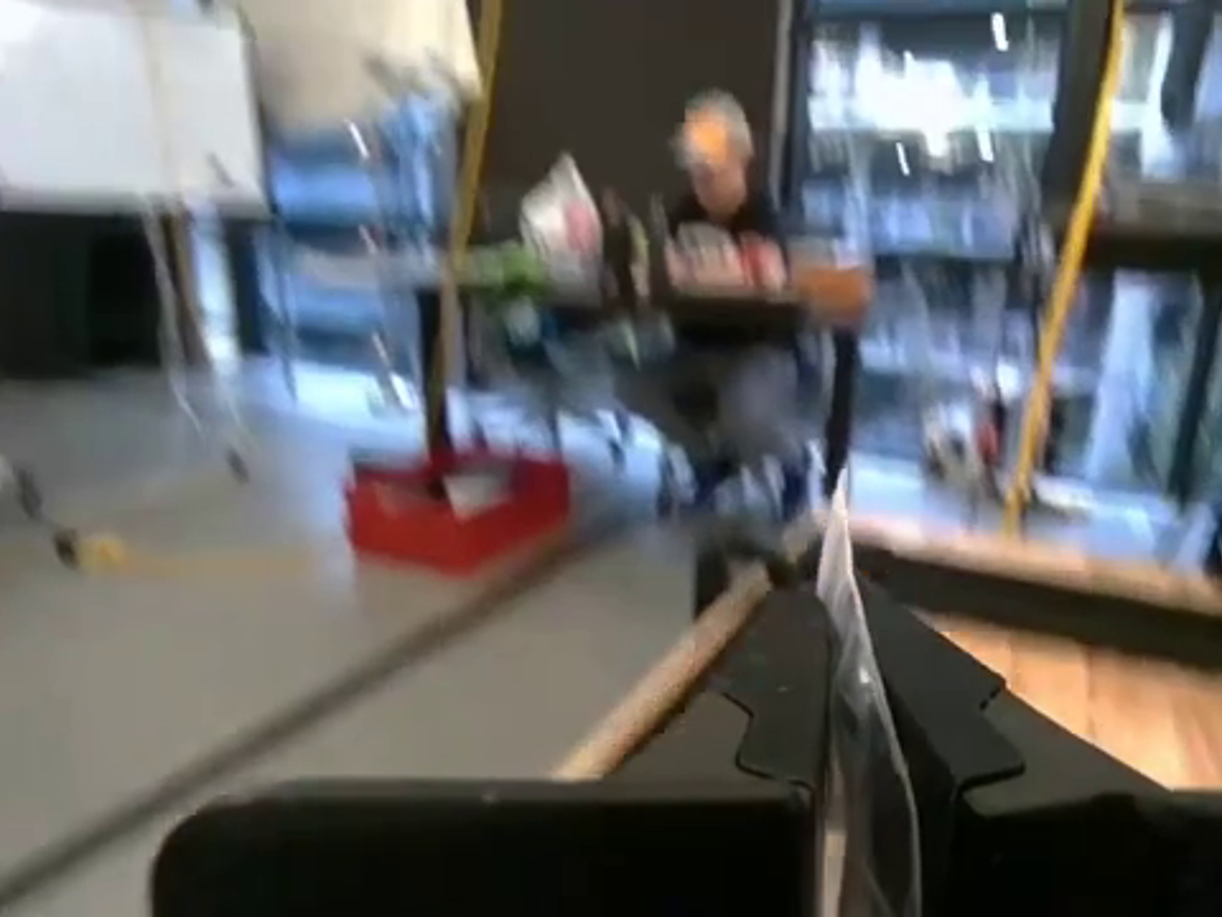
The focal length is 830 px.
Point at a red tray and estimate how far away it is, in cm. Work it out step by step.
Pixel: (406, 526)
Edge pixels: (347, 513), (568, 513)
Span in pixels = 568 - 347 = 221 px
Real span ≈ 62.1 cm
Distance = focal length · real span / span in pixels = 830 · 62.1 / 221 = 233.2 cm
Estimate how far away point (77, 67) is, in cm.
306.5
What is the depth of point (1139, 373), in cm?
297.3
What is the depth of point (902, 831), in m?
0.070
